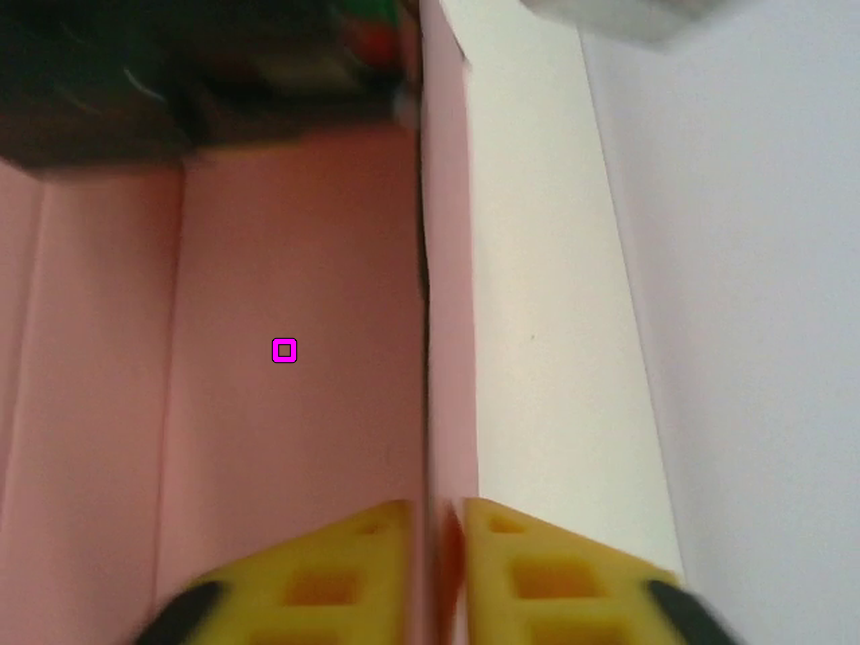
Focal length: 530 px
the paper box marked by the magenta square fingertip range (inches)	4.0
